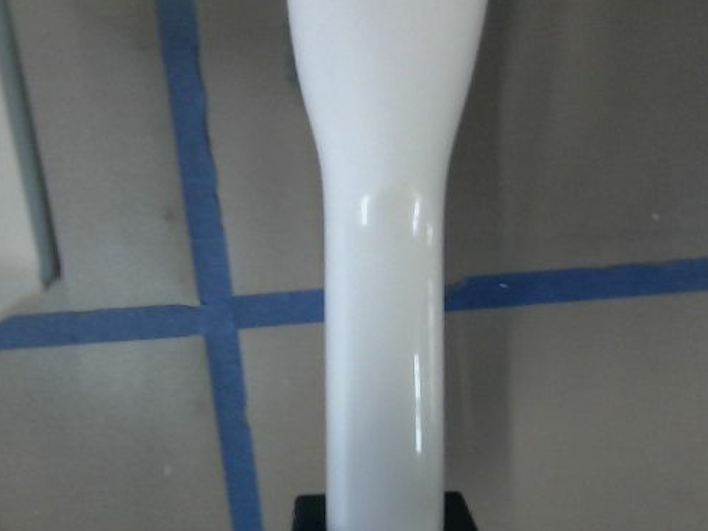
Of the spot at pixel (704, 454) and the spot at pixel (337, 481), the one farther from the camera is the spot at pixel (704, 454).
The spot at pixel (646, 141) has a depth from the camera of 18.1 cm.
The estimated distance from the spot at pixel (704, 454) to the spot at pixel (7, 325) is 21.2 cm.
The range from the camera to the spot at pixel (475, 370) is 19.6 cm.
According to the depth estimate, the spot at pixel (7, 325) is 18.7 cm from the camera.
